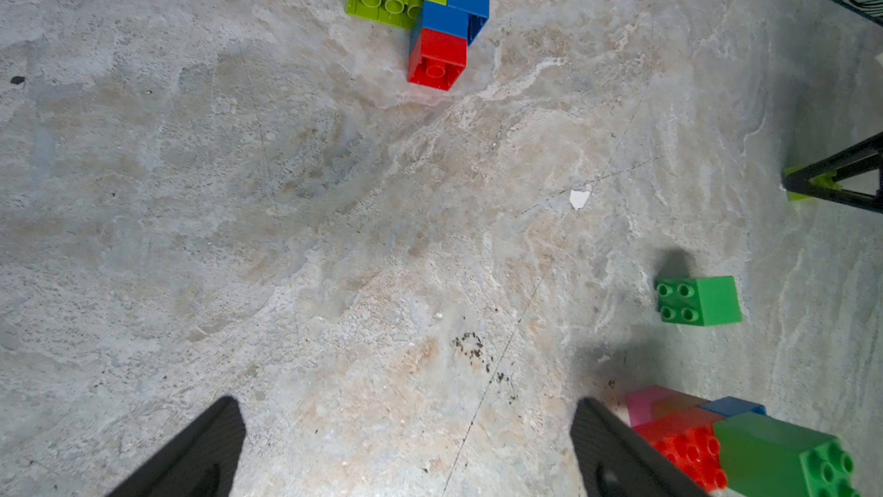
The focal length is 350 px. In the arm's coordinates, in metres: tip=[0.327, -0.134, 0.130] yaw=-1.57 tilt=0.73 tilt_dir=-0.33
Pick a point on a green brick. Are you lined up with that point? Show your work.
Green brick: pixel (695, 301)
Where the gripper would land if it went straight down: (349, 342)
Gap right in the picture ≈ 0.248 m
Gap up in the picture ≈ 0.022 m
Picture right, in the arm's axes = (cos(yaw), sin(yaw)) = (cos(-1.57), sin(-1.57)) = (0.001, -1.000)
Picture up, in the arm's axes = (-sin(yaw), cos(yaw)) = (1.000, 0.001)
Move = gap right × picture right + gap up × picture up = 0.248 × (0.001, -1.000) + 0.022 × (1.000, 0.001) = (0.022, -0.248) m
Goal = tip + move = (0.327, -0.134) + (0.022, -0.248) = (0.349, -0.382) m
Length of the move = √(0.022² + (-0.248)²) = 0.249 m
Lined up (within 0.02 m)? 0.249 ≥ 0.02, so no
